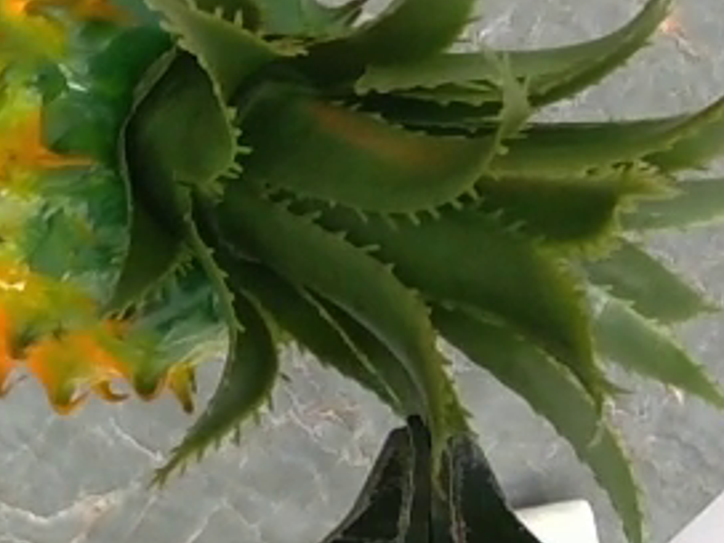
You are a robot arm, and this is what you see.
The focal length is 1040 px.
Query: From the surface at (669, 541), how far is the surface at (326, 427)?
Result: 10.3 inches
Query: What depth does the camera see the surface at (326, 427) at?
Result: 14.3 inches
Query: Of the surface at (720, 230) and the surface at (669, 541), which has the smaller depth?
Result: the surface at (720, 230)
